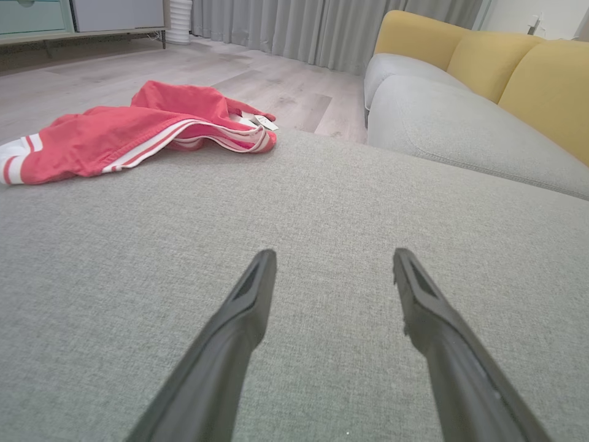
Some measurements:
The distance from the camera to pixel (152, 55) comes out to 241cm.
With pixel (532, 385) set to zero depth, pixel (124, 134) sits at 14cm.
The extra depth of pixel (166, 59) over pixel (69, 240) is 215cm.
Of the two, pixel (307, 237) and pixel (38, 94), the one nearest the camera is pixel (307, 237).
